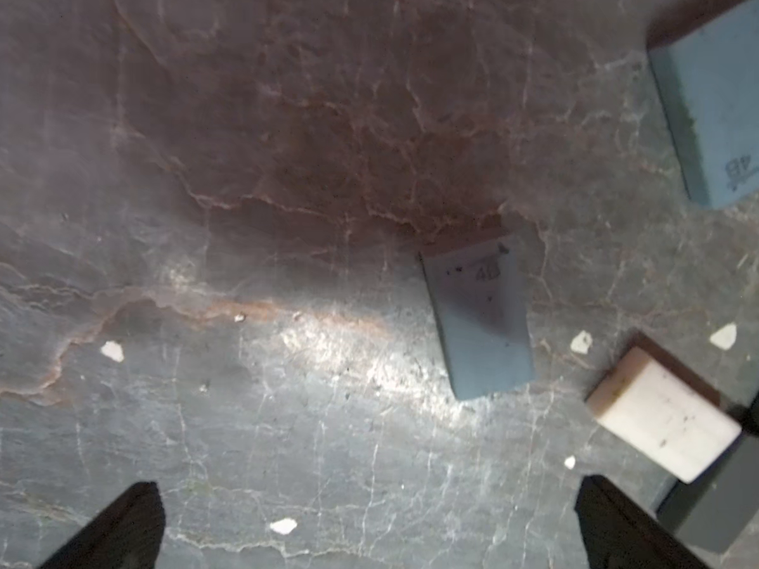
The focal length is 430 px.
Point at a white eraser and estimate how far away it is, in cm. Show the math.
Position in the image: (663, 415)
Edges: (638, 450), (688, 384)
Span in the image = √((688 − 638)² + (450 − 384)²) = 83 px
True span ≈ 2.5 cm
Distance = focal length × true span ÷ span in the image = 430 × 2.5 ÷ 83 = 13.0 cm
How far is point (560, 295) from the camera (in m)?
0.131
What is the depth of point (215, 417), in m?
0.135
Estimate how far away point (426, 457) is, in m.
0.145
